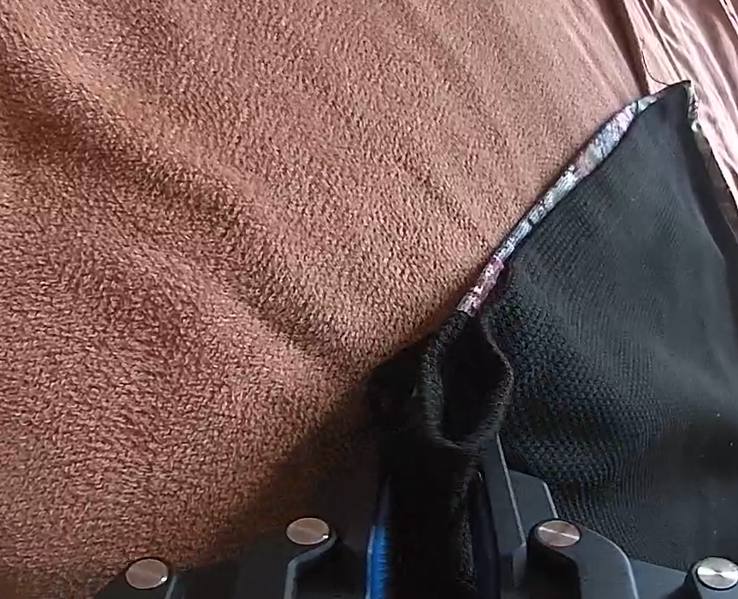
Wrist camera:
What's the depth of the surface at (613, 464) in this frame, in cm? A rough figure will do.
16 centimeters
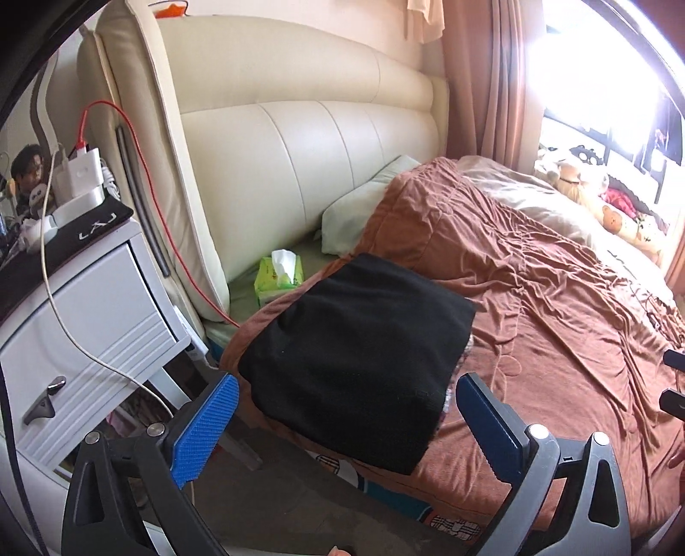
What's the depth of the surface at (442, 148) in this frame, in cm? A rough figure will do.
135 centimeters
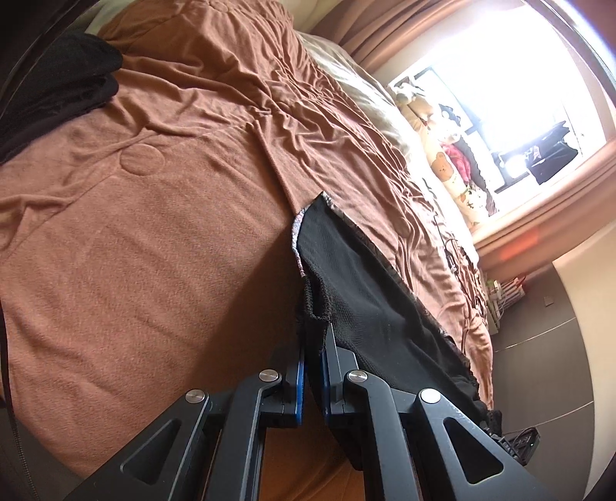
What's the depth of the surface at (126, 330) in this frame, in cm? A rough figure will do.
13 centimeters
